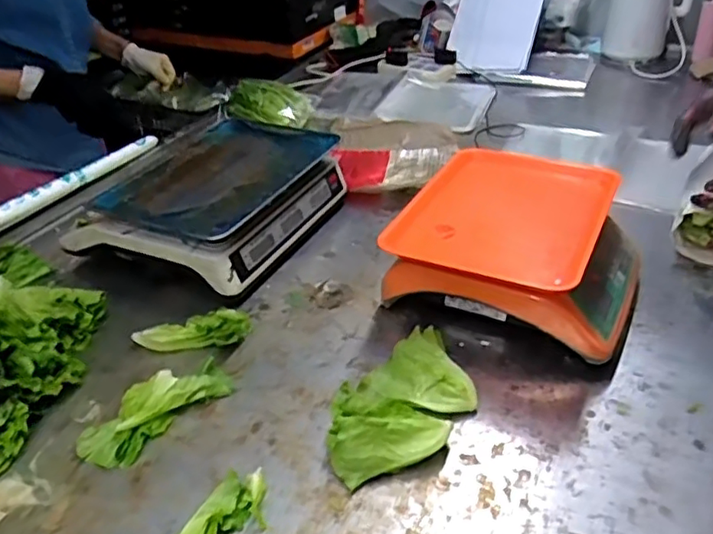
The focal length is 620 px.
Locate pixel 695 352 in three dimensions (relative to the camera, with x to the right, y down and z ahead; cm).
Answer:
(41.0, 10.3, 71.8)

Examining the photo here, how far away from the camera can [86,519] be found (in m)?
0.606

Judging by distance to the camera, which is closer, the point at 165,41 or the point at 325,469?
the point at 325,469

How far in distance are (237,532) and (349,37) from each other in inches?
67.93

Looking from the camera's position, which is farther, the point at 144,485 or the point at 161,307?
the point at 161,307

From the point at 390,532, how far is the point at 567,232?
0.395 m

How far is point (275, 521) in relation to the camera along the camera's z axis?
0.577 meters

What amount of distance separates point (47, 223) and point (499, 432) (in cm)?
84.1

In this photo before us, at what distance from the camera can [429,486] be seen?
0.595 m

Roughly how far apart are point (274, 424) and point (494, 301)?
28.6 cm

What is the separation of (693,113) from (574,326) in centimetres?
41.1

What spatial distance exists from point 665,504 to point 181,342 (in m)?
0.564

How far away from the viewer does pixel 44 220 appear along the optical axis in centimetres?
107.9

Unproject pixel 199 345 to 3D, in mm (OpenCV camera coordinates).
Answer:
(-193, 97, 778)

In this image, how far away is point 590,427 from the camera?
635mm

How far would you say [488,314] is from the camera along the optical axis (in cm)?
75.9

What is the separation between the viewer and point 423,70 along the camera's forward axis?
164.7 cm

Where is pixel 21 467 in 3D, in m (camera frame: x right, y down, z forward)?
(-0.343, 0.206, 0.658)

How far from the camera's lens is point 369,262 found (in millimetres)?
916

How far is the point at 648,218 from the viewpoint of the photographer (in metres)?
0.981

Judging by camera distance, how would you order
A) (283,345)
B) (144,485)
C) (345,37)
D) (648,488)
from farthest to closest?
1. (345,37)
2. (283,345)
3. (144,485)
4. (648,488)

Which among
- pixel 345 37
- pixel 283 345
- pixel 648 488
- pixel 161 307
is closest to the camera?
pixel 648 488

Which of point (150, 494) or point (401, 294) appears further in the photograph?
point (401, 294)
